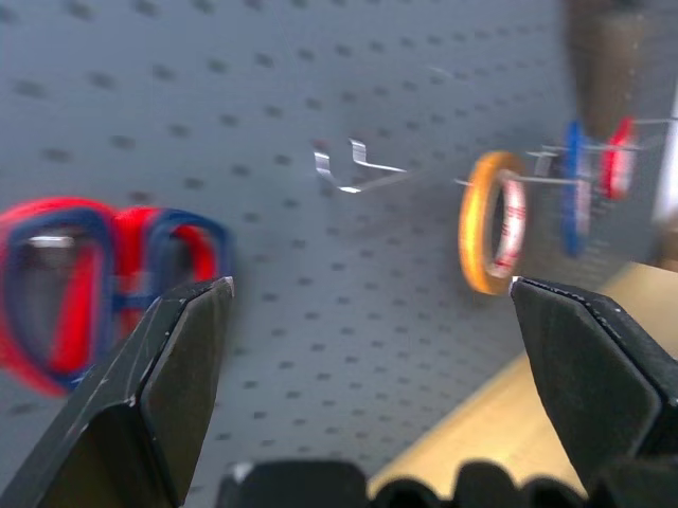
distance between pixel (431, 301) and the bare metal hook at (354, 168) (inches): 5
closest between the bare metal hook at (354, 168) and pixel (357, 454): bare metal hook at (354, 168)
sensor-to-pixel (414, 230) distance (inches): 12
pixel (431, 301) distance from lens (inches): 13
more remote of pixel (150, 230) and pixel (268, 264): pixel (268, 264)
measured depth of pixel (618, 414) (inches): 3
